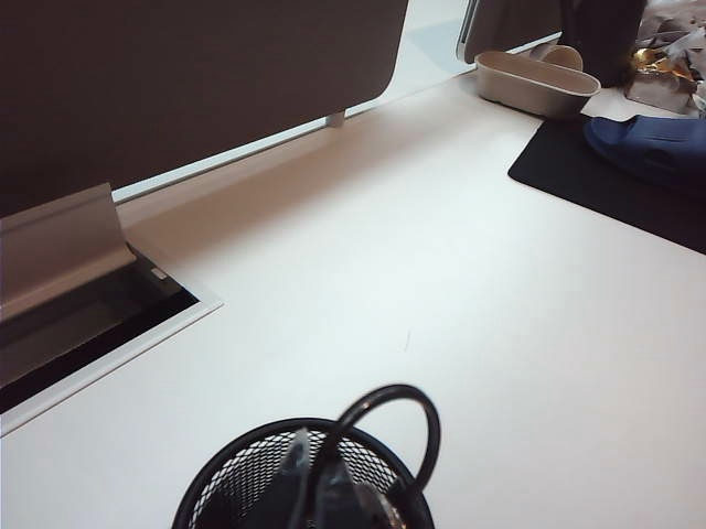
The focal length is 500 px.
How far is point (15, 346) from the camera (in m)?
0.32
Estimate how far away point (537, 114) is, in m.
0.77
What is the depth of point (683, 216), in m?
0.60
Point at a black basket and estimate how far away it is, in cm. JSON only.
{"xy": [241, 471], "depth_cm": 19.7}
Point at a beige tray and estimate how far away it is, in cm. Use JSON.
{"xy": [519, 82], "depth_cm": 74.1}
